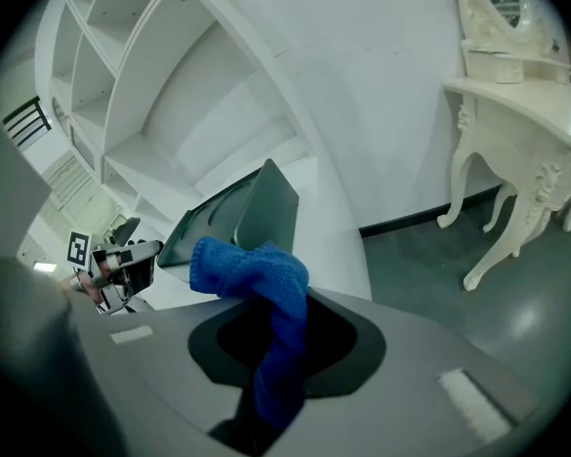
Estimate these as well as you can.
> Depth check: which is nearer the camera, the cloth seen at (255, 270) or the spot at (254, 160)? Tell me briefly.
The cloth seen at (255, 270) is closer to the camera.
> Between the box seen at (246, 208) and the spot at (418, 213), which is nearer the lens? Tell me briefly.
That's the box seen at (246, 208).
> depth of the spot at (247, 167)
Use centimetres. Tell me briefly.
The camera is 52.8 centimeters from the spot at (247, 167).
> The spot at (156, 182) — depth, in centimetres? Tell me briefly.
About 56.7 centimeters from the camera.
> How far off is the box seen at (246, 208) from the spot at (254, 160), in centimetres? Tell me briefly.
Approximately 48.8 centimeters.
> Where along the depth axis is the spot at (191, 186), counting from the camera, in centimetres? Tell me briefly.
I'd estimate 73.3 centimeters.
